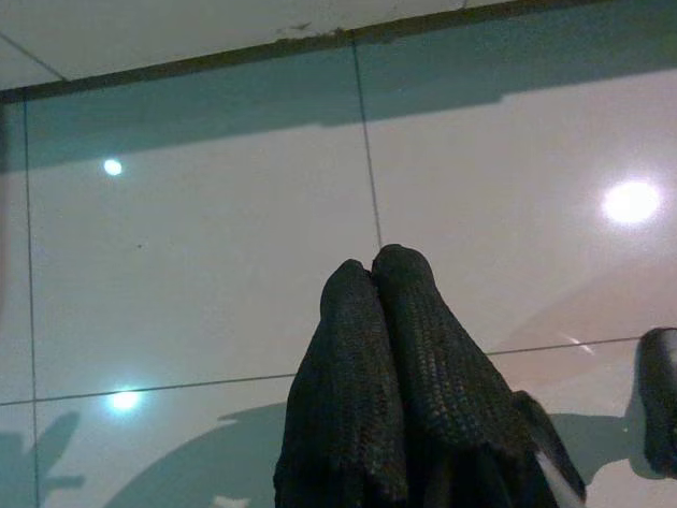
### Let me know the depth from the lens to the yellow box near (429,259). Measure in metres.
not found

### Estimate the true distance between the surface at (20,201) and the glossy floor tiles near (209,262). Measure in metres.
0.350 m

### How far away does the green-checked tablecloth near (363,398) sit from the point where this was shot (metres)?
no green-checked tablecloth in this image

